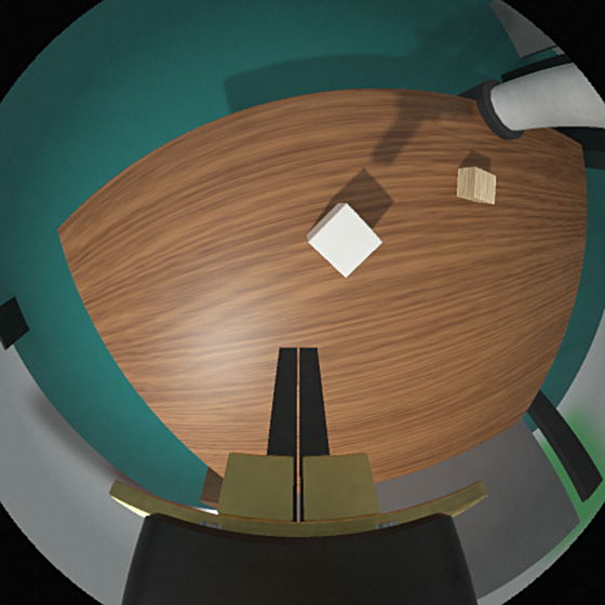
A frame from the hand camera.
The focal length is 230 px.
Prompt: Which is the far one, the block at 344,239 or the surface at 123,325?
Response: The surface at 123,325.

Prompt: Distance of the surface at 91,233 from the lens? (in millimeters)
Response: ~209 mm.

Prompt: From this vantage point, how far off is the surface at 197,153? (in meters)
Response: ~0.184 m.

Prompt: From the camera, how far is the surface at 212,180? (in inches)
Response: ~7.8 in.

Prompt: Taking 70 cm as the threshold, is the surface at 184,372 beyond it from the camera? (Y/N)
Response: N.

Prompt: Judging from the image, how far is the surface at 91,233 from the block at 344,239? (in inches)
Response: ~13.3 in.

